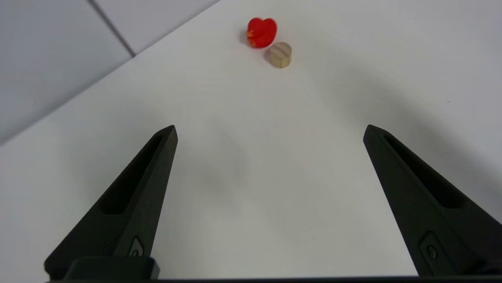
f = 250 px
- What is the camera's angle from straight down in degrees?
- approximately 24 degrees
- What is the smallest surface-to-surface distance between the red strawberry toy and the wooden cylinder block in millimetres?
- approximately 14 millimetres
